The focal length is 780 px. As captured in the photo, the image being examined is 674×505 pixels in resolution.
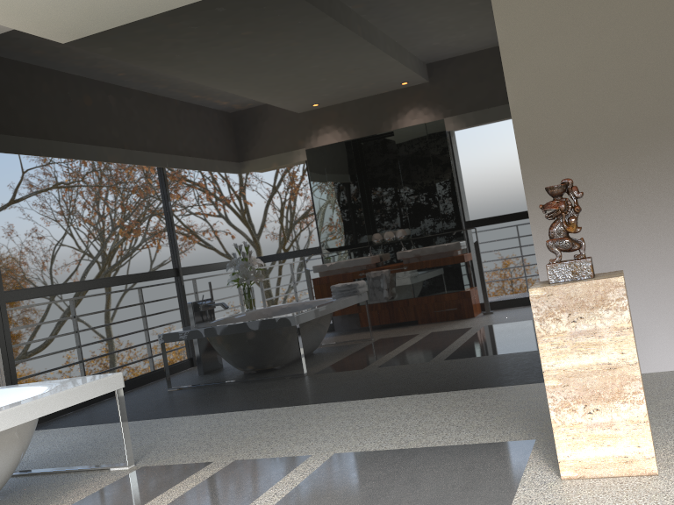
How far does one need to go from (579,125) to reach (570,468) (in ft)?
7.44

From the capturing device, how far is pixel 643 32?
4.29m

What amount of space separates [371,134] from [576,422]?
2535 mm

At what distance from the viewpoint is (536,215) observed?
4.54m

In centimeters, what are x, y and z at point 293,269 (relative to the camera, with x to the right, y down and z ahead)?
(-28, 11, 508)

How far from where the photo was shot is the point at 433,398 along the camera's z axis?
4648 mm

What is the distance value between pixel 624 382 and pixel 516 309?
1.87m

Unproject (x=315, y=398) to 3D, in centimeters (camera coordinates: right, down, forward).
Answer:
(-14, 95, 508)

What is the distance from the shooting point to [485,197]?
4.63 metres

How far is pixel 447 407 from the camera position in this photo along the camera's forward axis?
171 inches

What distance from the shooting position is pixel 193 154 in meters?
5.29

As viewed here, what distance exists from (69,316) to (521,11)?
3773 mm

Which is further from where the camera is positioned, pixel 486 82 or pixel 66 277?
pixel 66 277

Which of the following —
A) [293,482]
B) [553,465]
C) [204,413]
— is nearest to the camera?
[553,465]

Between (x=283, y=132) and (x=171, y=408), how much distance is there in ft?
6.81

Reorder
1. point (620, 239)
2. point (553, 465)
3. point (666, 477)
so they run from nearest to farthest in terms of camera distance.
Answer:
point (666, 477)
point (553, 465)
point (620, 239)

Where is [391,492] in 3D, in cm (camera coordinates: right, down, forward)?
(21, 92, 301)

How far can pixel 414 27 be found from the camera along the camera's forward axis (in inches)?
186

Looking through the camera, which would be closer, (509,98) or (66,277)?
(509,98)

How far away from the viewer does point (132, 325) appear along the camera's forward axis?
5.53m

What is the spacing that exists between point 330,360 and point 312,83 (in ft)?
5.86

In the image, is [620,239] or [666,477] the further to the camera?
[620,239]

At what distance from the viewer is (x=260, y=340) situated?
17.0 ft
